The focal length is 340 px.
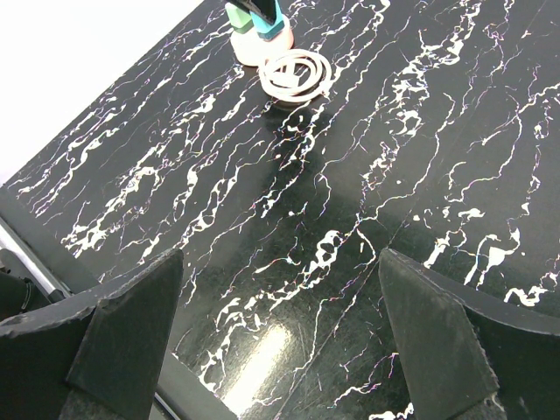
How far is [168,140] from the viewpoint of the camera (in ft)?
1.699

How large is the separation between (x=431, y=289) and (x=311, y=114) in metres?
0.404

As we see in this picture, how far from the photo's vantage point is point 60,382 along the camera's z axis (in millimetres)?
69

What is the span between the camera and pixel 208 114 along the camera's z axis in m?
0.525

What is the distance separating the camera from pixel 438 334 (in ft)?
0.306

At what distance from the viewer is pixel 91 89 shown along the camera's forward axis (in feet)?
2.131

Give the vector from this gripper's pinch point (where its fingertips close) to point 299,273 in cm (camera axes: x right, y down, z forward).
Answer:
(1.9, 4.3, 21.0)

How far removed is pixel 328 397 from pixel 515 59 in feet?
1.496

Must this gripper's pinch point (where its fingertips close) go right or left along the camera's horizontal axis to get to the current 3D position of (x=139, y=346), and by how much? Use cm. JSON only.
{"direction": "left", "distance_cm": 4.3}

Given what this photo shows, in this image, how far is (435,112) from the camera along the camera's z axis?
41.8 cm

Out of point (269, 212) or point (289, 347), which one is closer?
point (289, 347)

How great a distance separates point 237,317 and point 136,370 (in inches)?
10.10

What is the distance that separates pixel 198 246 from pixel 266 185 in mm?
111

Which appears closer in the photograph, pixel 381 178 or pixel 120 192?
pixel 381 178

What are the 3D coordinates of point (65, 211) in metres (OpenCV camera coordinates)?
(-0.321, -0.004, 0.499)

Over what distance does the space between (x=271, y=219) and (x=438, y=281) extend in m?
0.304

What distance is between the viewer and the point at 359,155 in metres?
0.416

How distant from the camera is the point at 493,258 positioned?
31.8cm

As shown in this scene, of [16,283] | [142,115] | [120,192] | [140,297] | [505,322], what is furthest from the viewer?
[142,115]

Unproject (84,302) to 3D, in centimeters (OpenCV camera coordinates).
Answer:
(-5.2, 2.3, 8.9)

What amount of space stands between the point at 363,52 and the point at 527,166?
279 mm

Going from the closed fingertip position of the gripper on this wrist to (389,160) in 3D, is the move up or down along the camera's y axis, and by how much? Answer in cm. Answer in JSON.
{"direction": "up", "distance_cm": 8.2}

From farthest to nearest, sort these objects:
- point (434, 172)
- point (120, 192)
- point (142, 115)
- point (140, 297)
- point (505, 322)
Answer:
point (142, 115), point (120, 192), point (434, 172), point (140, 297), point (505, 322)

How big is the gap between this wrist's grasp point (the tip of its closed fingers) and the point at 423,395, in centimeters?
7.3

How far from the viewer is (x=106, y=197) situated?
492mm

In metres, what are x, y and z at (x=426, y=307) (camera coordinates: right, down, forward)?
(0.042, 0.028, 0.101)

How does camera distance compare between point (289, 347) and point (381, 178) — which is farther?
point (381, 178)
